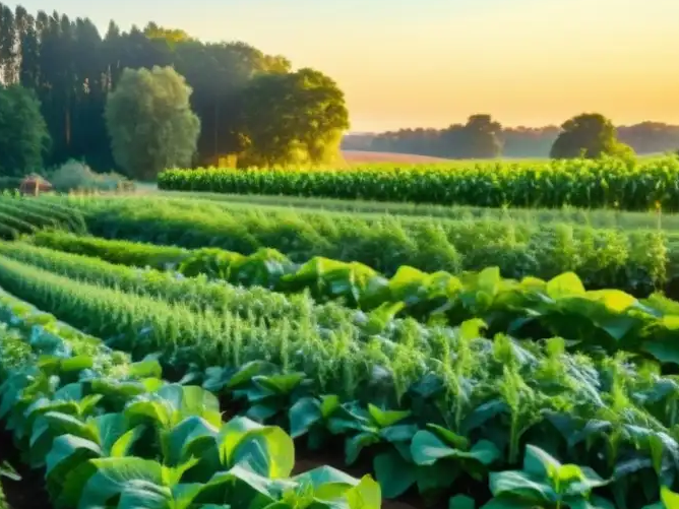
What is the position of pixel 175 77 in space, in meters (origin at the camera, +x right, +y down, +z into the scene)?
(-14.89, -16.05, 73.08)

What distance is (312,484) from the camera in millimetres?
3096

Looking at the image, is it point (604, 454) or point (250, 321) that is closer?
point (604, 454)

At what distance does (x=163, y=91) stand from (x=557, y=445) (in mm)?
70304

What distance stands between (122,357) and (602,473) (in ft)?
10.7

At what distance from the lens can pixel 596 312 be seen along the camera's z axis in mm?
7020

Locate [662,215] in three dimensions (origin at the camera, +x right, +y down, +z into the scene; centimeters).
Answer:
(601, -72, 1580)

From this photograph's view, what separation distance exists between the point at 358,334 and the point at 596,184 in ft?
47.0

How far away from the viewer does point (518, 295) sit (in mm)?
7723

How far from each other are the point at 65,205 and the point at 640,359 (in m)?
30.1

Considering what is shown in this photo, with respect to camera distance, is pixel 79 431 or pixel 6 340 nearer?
pixel 79 431

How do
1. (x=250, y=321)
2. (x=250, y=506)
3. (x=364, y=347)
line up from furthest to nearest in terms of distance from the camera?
1. (x=250, y=321)
2. (x=364, y=347)
3. (x=250, y=506)

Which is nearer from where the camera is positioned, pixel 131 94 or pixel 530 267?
pixel 530 267

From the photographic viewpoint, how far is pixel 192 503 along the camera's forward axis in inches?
125

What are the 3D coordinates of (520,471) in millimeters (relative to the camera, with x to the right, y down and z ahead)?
(898, 1082, 4105)

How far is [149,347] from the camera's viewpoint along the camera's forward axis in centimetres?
788

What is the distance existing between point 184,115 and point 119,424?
70149 mm

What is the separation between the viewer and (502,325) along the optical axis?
26.0 ft

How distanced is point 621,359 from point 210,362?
3264 millimetres

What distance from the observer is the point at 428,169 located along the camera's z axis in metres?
32.8

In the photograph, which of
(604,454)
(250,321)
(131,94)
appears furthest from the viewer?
(131,94)

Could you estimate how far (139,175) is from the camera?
71315 millimetres

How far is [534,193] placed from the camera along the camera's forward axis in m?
20.8
